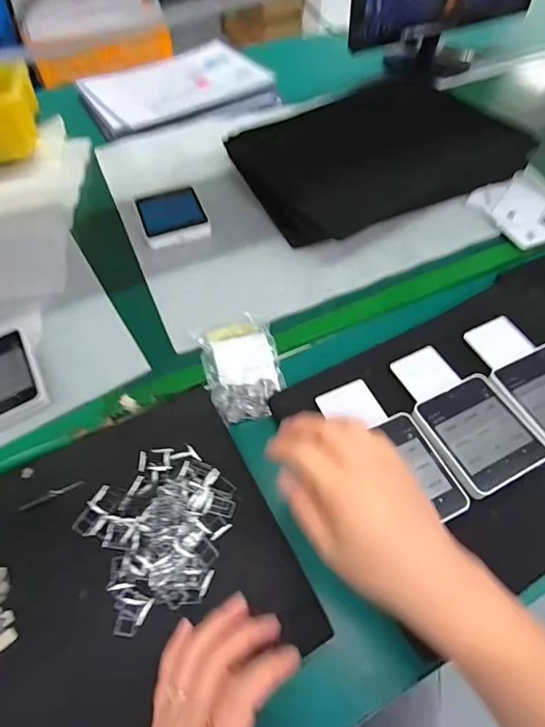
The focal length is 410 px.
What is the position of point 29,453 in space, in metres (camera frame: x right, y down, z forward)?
(-0.225, 0.083, 0.389)

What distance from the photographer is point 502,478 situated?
1.148ft

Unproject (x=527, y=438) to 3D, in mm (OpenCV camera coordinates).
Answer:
(232, 68, 370)

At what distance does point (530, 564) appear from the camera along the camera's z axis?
0.330 meters

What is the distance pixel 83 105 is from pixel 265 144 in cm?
46.4

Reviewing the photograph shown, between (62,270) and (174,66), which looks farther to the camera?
(174,66)

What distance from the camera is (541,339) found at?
426 millimetres

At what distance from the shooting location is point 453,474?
0.355 m

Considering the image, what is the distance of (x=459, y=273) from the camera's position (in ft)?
1.653

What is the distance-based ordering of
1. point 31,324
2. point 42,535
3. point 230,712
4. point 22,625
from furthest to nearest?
point 31,324, point 42,535, point 22,625, point 230,712

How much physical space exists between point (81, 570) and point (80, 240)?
1.297 ft

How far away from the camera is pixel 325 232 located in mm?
523

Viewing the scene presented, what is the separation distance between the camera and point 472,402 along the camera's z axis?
0.391 metres

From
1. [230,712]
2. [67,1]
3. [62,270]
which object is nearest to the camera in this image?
[230,712]

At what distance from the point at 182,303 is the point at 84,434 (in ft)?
0.571

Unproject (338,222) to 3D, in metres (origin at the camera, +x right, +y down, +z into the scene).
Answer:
(0.084, -0.178, 0.519)

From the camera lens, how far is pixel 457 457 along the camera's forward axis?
1.189ft

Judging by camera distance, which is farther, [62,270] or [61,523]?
[62,270]

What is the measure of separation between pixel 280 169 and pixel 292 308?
7.11 inches

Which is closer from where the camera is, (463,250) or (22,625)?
(22,625)

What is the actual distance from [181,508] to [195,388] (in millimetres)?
122

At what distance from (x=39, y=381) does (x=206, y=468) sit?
0.611 ft

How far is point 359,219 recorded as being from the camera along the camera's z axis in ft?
1.706
